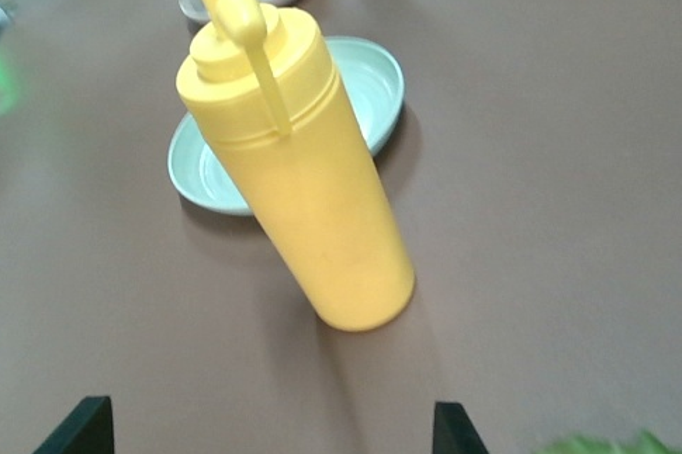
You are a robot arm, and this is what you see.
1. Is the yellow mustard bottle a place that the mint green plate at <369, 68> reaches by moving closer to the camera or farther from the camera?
closer
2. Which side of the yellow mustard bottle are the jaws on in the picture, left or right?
left
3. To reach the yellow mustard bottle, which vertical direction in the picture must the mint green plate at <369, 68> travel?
down
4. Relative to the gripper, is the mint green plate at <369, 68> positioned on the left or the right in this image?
right
